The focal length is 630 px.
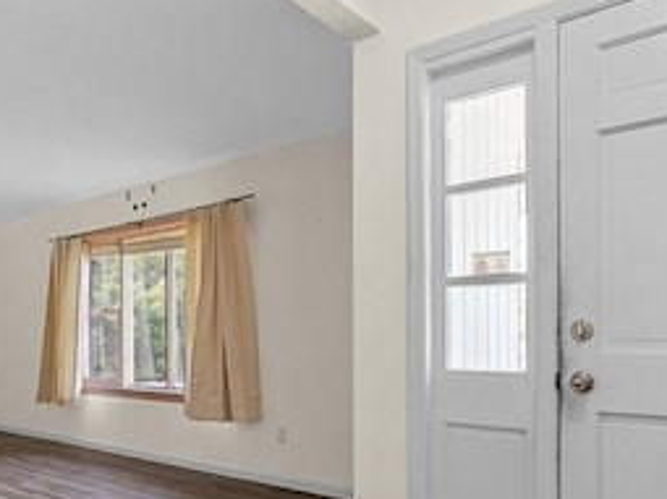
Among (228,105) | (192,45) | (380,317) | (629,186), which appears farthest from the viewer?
(228,105)

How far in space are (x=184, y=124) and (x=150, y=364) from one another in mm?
2498

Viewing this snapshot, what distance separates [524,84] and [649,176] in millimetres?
535

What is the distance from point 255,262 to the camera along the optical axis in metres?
4.75

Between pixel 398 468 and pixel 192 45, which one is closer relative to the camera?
pixel 398 468

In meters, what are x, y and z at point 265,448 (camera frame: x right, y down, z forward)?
(-0.50, 1.48, 4.44)

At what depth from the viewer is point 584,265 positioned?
6.53 feet

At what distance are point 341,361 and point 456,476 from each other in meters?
2.00

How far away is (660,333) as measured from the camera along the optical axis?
6.04 ft

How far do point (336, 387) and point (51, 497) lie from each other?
203 centimetres

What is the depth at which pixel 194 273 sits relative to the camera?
494cm

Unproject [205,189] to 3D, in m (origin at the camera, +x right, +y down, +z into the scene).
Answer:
(-1.03, -0.43, 5.16)

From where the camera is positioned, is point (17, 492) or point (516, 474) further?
point (17, 492)

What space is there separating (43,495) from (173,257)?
2283 millimetres

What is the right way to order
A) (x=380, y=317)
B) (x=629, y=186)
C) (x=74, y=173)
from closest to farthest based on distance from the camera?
(x=629, y=186) → (x=380, y=317) → (x=74, y=173)

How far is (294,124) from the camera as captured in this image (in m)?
4.24

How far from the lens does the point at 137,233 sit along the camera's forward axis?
5.66 m

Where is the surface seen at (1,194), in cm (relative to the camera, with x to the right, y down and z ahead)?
(-305, -45, 586)

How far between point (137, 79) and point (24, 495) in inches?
110

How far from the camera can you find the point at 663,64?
1951 millimetres

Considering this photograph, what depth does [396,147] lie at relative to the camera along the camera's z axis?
8.06ft

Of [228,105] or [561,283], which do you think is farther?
[228,105]

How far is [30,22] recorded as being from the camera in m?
2.86
